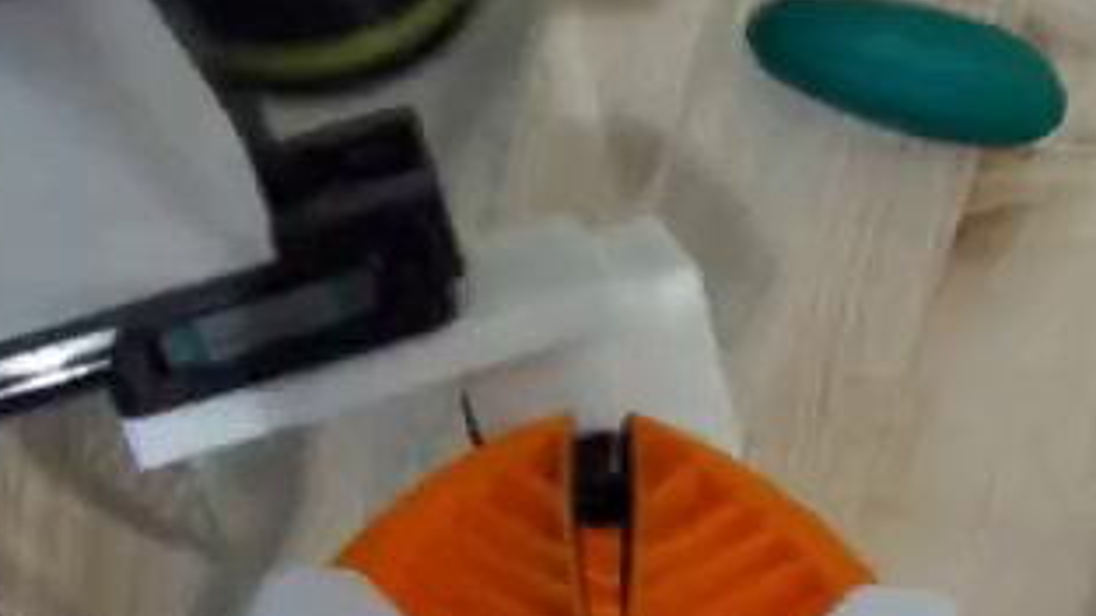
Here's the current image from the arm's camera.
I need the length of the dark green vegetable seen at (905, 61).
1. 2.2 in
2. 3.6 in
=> 2
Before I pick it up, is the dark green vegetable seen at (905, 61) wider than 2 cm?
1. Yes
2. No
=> 1
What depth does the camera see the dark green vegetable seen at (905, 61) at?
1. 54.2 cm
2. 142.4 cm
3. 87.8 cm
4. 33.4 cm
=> 4
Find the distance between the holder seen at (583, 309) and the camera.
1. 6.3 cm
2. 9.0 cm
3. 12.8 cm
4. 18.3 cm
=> 4
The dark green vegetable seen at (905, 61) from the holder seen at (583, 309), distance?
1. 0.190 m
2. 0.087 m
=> 1
